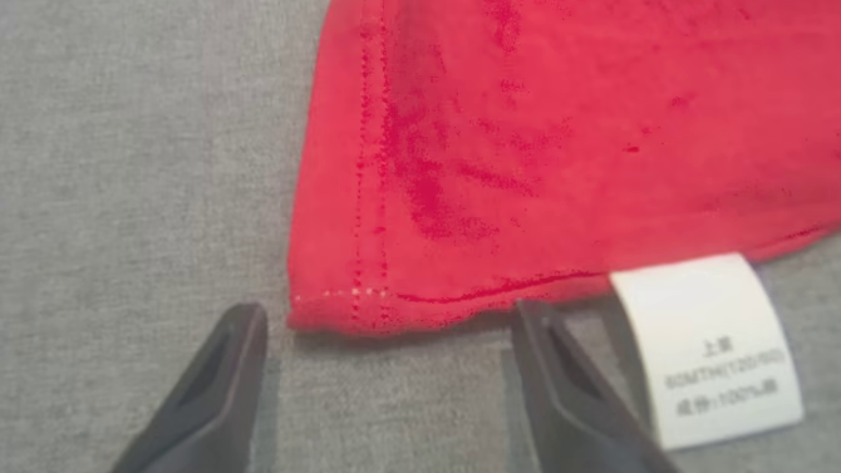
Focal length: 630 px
> Compared with 0.5 in, is the white care label narrower? Yes or no?
no
> In this photo, which way must the garment @ <716, 10> travel vertically to reach the white care label: up or down?
down
